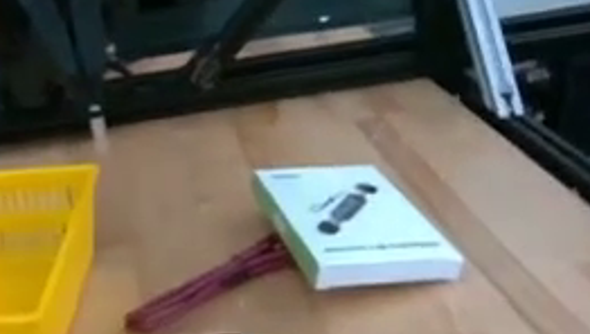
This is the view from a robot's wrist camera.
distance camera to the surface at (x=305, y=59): 697 mm.
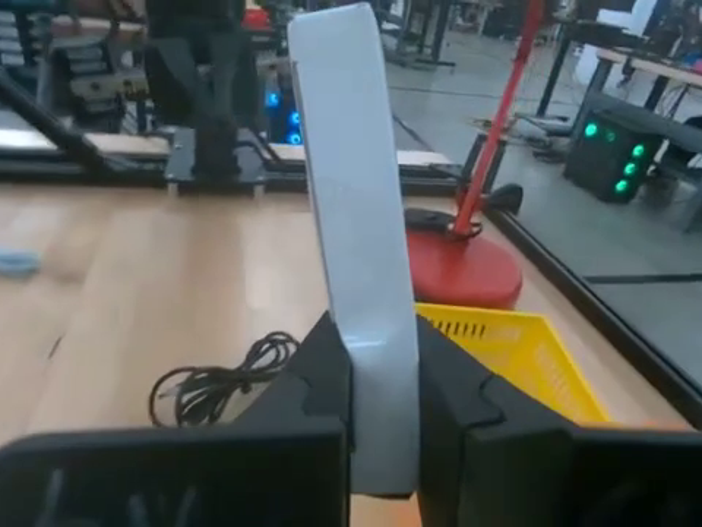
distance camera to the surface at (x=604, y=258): 2437 mm.
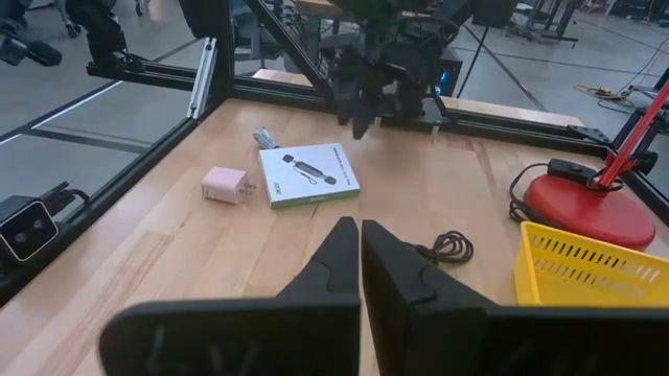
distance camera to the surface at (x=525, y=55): 4443 mm.
